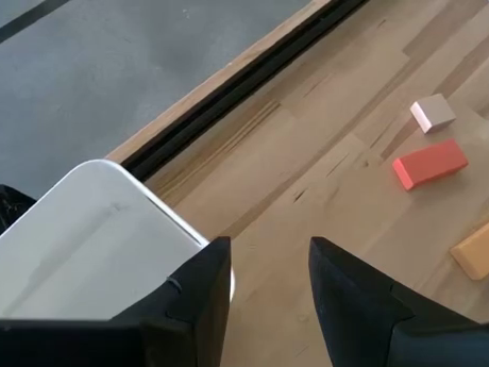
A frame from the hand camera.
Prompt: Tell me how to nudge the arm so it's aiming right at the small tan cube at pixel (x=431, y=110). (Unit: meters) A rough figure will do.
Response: 0.17 metres right, then 0.02 metres up

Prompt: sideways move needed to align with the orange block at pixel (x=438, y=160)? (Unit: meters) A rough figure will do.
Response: 0.17 metres right

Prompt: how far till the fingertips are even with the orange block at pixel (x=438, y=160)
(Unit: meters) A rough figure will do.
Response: 0.21 metres

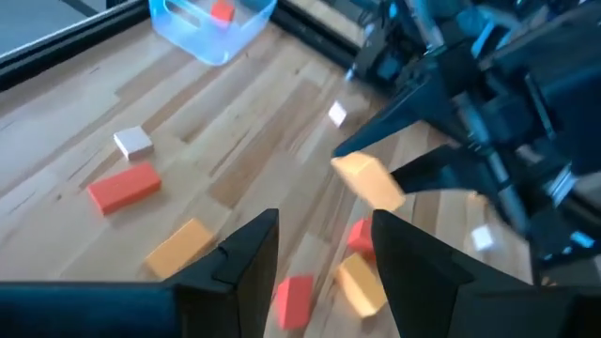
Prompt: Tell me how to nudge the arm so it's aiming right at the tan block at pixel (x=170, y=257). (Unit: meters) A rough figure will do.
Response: 0.14 metres left, then 0.12 metres down

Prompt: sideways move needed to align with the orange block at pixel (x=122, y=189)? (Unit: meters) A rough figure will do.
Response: 0.19 metres left

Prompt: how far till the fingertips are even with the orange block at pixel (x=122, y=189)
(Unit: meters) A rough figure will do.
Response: 0.18 metres

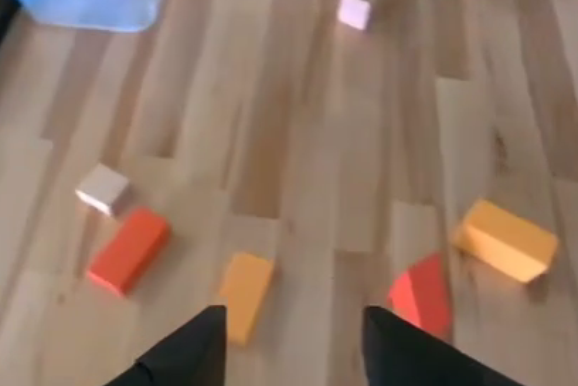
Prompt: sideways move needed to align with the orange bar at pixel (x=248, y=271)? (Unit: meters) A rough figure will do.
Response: 0.02 metres left

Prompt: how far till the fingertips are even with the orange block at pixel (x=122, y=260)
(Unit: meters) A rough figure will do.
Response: 0.20 metres

